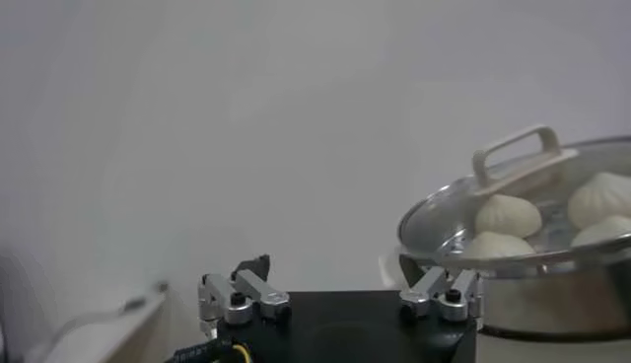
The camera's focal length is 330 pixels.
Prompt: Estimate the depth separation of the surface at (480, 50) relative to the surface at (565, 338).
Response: 40.0 cm

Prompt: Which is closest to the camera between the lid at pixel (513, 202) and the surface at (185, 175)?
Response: The lid at pixel (513, 202)

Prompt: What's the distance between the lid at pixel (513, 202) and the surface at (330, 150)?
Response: 35.0 cm

